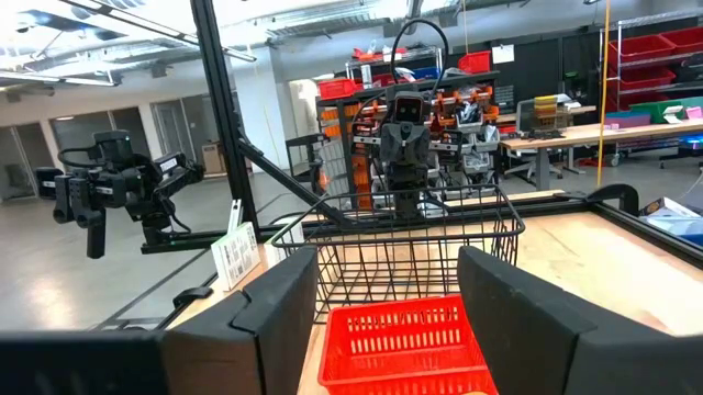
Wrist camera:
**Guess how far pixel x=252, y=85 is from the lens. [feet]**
15.6 feet.

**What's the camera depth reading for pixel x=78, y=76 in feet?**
15.0 feet.

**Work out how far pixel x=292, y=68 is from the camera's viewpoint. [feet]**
15.5 feet.

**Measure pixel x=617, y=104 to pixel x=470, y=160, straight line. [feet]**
9.6 feet.

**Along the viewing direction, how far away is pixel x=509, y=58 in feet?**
13.2 feet.

